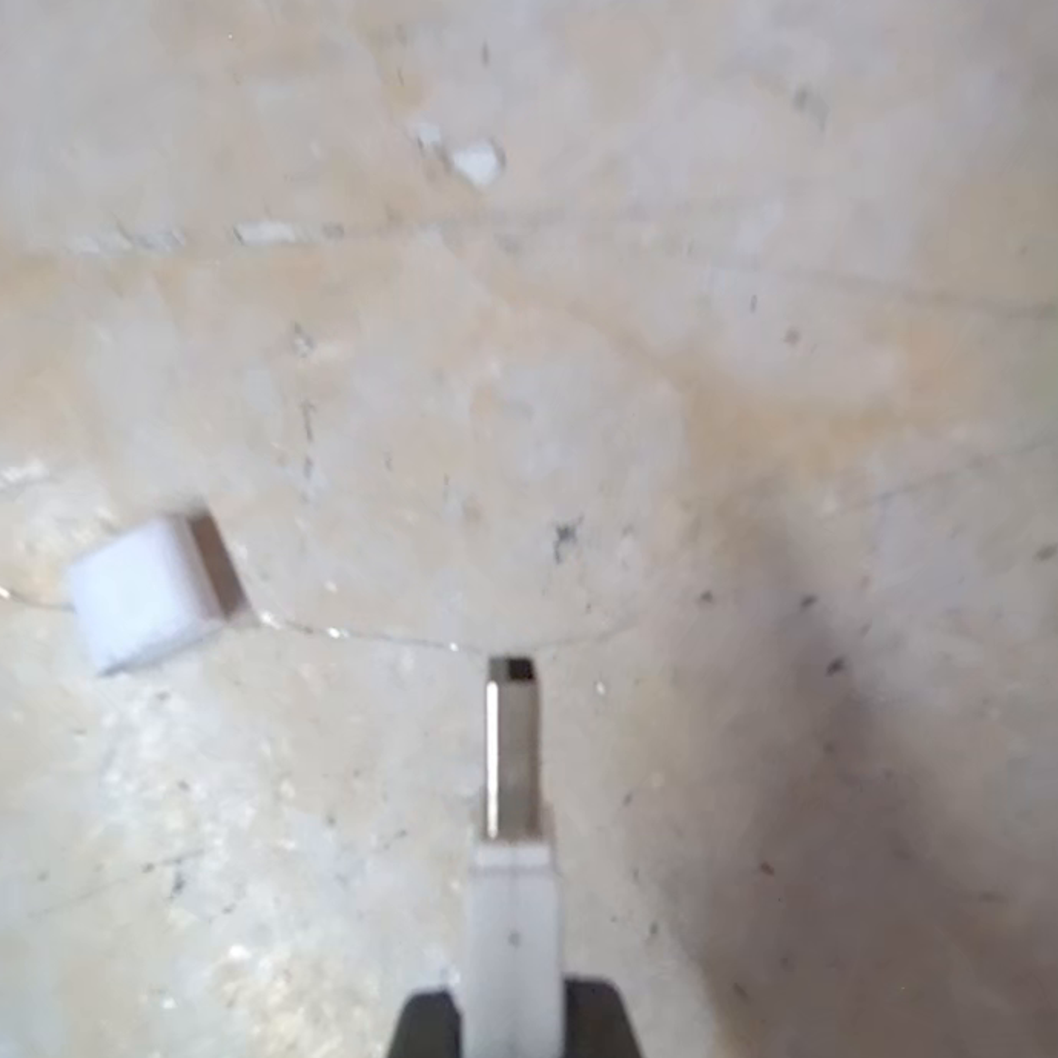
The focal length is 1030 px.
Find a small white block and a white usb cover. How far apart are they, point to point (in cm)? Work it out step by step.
Small white block: pixel (138, 584), depth ≈ 14.6 cm
White usb cover: pixel (516, 891), depth ≈ 8.5 cm
Offset across the image ≈ 5.6 cm
Depth offset = 14.6 - 8.5 = 6.1 cm
Straight-line distance = √(offset across the image² + depth offset²) = √(5.6² + 6.1²) = 8.3 cm
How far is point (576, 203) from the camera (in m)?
0.151
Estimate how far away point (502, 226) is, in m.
0.152
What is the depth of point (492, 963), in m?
0.083
